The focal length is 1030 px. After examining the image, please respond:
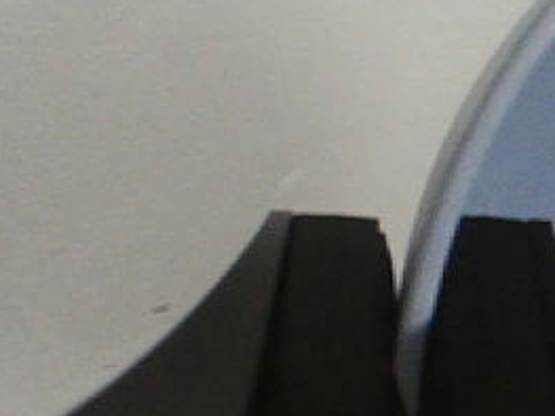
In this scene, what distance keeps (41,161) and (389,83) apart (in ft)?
0.358

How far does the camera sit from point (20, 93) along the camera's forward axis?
0.325m

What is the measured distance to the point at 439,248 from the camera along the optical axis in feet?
0.359

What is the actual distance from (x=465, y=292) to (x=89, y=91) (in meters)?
0.242

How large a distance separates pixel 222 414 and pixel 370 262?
3.0cm

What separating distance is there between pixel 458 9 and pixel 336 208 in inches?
3.03

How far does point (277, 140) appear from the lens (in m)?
0.329

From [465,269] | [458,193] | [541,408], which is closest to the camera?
[541,408]

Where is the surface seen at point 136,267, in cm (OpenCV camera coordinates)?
(-4.2, 1.7, 32.6)

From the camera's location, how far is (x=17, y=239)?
0.324 m

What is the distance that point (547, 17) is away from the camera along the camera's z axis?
0.451ft

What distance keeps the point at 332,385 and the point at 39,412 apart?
247mm

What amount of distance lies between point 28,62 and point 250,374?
256mm

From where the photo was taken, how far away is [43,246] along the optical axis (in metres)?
0.324

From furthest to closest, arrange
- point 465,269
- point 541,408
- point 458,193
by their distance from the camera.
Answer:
point 458,193 → point 465,269 → point 541,408

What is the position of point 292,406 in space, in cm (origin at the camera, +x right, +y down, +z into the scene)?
(0.1, 1.6, 8.8)

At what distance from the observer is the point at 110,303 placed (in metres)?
0.325

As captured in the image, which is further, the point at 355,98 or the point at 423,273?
the point at 355,98

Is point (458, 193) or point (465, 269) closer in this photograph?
point (465, 269)

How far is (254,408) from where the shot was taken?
8.5 centimetres

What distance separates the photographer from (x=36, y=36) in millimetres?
326

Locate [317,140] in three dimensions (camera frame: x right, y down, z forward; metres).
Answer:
(0.012, -0.021, 0.330)

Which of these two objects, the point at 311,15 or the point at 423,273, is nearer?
the point at 423,273
